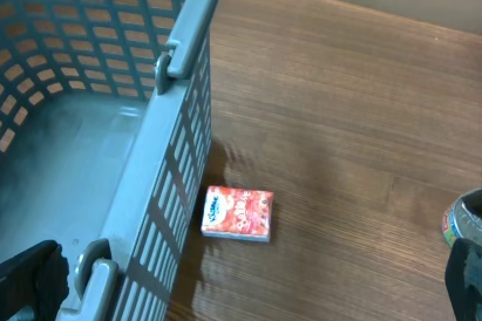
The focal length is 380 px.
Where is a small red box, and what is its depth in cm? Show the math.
Pixel: (237, 207)
Endpoints: (204, 210), (269, 216)
Apparent span = √((269 - 204)² + (216 - 210)²) = 65 px
Real span ≈ 7.1 cm
Depth = focal length · real span / apparent span = 380 · 7.1 / 65 = 41.5 cm
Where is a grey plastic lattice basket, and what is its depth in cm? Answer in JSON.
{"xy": [47, 138], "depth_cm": 45.6}
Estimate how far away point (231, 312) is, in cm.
38.4
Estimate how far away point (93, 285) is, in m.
0.137
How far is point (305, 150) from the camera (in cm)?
48.1
